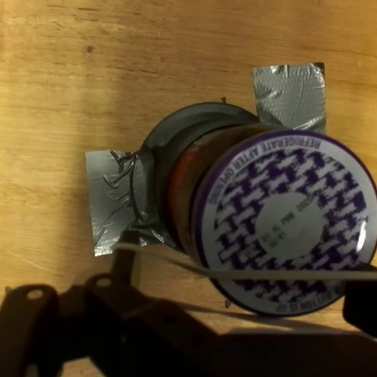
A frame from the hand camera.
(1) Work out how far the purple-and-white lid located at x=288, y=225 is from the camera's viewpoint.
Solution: 13.1 centimetres.
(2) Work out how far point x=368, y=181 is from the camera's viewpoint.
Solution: 13.0 centimetres.
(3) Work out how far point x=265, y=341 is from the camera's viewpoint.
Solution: 9.6 centimetres.
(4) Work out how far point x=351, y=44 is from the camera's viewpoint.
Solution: 26.7 centimetres.
